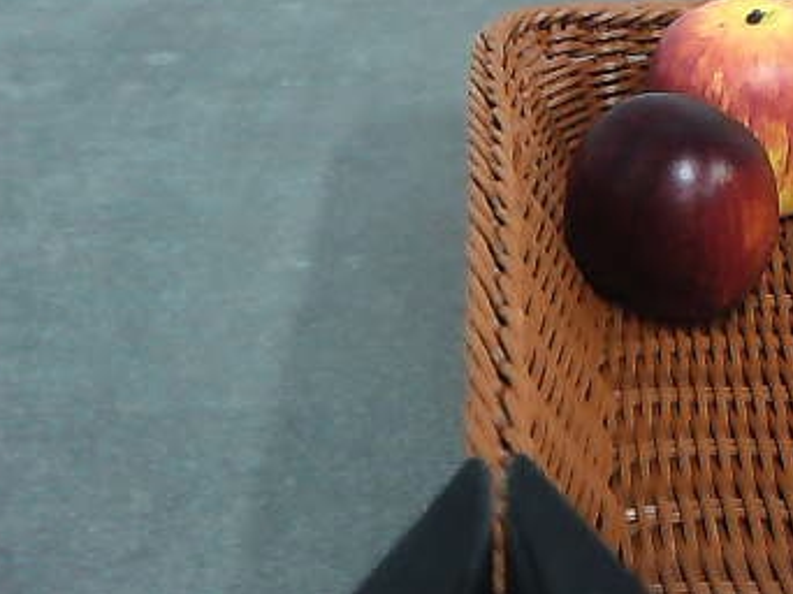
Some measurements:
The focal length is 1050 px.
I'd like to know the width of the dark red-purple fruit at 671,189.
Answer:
61 mm wide.
